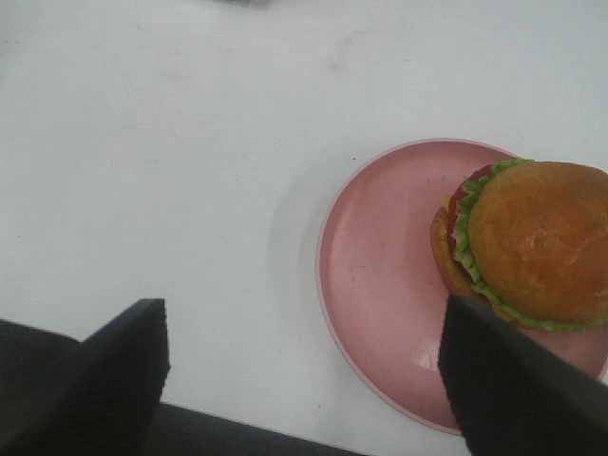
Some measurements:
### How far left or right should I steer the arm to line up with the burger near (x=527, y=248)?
It comes to 4.9 inches to the right.

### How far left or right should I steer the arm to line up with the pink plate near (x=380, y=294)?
It comes to 2.3 inches to the right.

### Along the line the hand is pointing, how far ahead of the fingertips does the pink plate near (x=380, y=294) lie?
7.5 inches from the fingertips.

